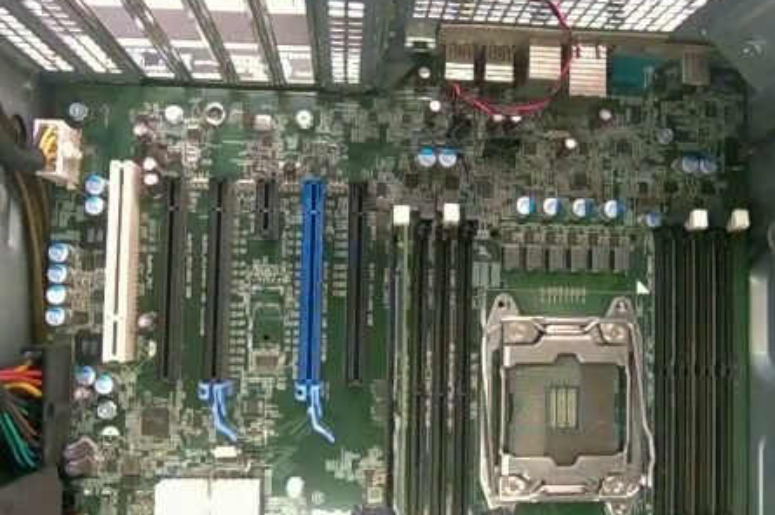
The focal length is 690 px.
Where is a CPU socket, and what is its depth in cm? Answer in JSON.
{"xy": [565, 414], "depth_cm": 31.5}
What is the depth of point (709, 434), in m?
0.321
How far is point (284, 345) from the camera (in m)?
0.309
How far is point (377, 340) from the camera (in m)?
0.312
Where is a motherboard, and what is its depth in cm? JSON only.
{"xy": [436, 310], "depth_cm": 31.3}
